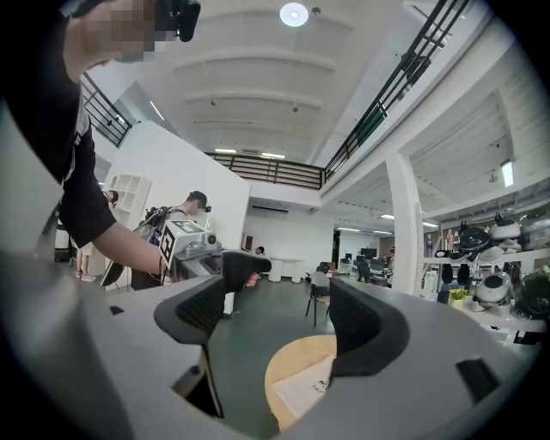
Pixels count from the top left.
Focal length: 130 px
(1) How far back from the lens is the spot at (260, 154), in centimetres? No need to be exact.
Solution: approximately 617 centimetres
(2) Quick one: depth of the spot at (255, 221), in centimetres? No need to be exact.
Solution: approximately 434 centimetres
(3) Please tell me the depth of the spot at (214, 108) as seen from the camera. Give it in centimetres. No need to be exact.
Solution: approximately 381 centimetres
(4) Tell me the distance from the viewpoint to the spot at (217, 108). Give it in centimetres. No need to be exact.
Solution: approximately 383 centimetres
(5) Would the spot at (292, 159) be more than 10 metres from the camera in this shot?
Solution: no
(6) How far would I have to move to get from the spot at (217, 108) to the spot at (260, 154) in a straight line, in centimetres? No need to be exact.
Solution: approximately 287 centimetres
